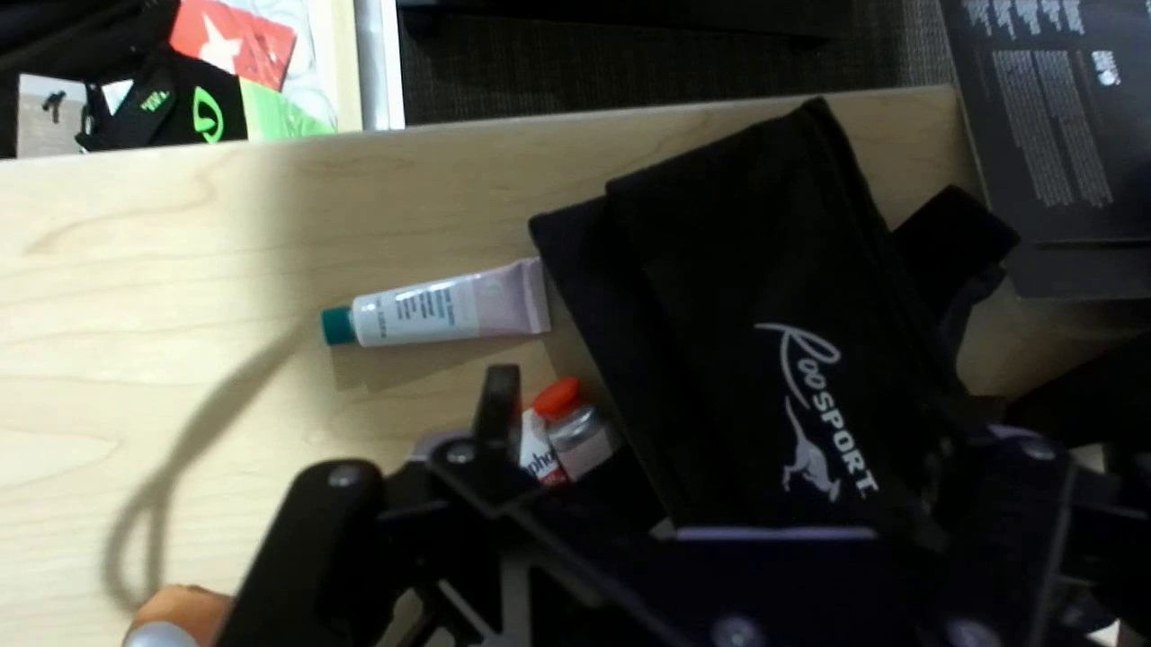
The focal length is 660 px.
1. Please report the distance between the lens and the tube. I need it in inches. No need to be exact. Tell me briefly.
The tube sits about 8 inches away.
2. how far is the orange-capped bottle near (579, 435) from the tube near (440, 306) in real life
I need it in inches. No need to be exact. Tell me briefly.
Roughly 2 inches.
